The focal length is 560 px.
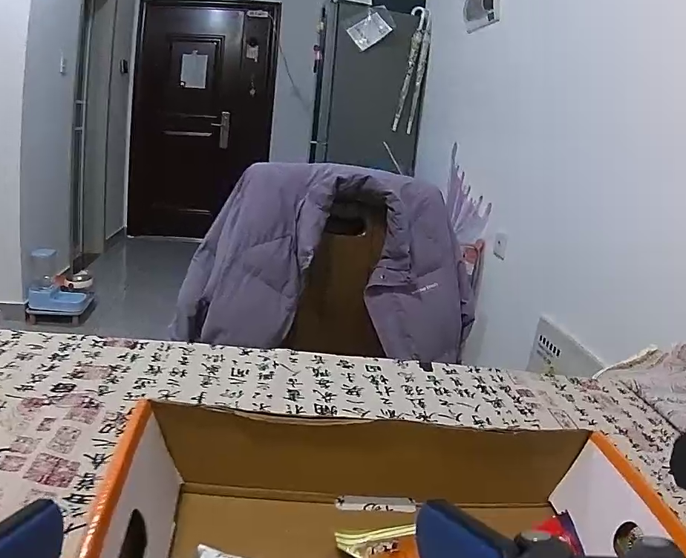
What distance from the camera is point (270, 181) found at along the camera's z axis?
1.17 meters

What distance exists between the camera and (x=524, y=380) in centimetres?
65.8

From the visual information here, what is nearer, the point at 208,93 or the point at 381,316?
the point at 381,316

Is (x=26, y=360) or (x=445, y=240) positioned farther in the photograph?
(x=445, y=240)

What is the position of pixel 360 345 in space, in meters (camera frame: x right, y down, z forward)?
(0.039, 0.142, 1.205)

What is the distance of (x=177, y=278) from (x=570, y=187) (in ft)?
8.66

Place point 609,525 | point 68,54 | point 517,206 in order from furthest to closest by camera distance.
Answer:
1. point 68,54
2. point 517,206
3. point 609,525

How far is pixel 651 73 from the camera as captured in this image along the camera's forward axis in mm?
1127

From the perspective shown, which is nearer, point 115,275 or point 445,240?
point 445,240

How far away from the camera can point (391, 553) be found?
289 millimetres

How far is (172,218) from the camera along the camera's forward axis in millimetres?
4605

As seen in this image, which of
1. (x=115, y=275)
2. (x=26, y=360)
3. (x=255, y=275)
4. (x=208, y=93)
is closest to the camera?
(x=26, y=360)

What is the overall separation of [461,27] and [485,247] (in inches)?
43.70

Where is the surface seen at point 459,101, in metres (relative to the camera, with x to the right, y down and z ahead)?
(0.553, -0.818, 2.430)

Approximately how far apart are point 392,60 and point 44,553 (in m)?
3.12

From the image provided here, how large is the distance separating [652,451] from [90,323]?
2591 mm

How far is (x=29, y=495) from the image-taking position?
0.31 meters

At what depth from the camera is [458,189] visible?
2411 millimetres

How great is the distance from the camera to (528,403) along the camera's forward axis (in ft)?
1.94

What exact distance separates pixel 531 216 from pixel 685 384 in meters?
1.10

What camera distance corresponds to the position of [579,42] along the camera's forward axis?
143.6cm

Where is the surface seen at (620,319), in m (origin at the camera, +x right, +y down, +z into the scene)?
(0.682, 0.073, 1.235)

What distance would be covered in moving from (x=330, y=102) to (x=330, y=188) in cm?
197.0
